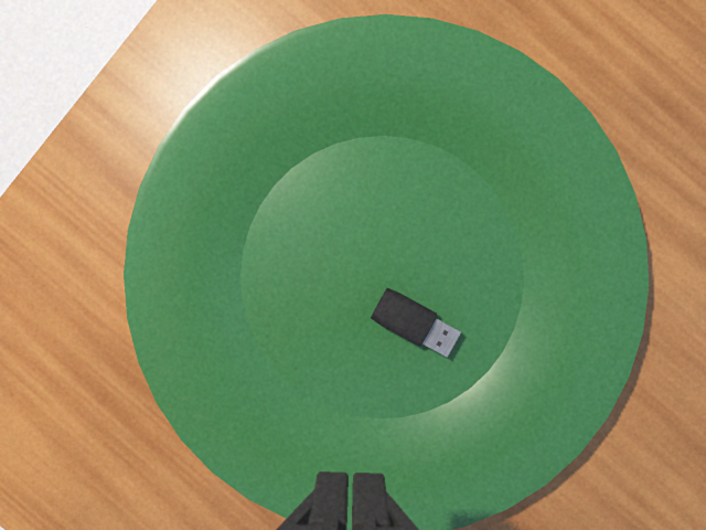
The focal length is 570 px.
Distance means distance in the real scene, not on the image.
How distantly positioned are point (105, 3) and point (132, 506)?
221 millimetres

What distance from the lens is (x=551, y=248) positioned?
234 mm

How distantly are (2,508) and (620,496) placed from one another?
0.273 meters

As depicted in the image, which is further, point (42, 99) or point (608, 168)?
point (42, 99)

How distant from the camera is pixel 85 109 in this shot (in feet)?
0.817

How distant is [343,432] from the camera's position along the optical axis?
0.793 feet

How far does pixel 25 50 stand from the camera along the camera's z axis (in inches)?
9.83

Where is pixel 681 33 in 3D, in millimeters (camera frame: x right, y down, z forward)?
(137, -96, 237)

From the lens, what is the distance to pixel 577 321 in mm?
231

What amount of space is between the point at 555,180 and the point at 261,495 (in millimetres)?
175

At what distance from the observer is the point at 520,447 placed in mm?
231

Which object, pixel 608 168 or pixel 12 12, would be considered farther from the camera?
pixel 12 12

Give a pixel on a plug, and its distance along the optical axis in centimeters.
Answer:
(414, 322), 23.2 centimeters

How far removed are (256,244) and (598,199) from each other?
5.56 inches

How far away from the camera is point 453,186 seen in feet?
0.784

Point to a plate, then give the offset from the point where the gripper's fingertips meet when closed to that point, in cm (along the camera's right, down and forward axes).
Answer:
(361,212), offset (0.4, -7.6, 10.4)

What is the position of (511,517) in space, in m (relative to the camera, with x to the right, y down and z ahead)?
(0.069, 0.109, 0.246)

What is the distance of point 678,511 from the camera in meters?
0.243
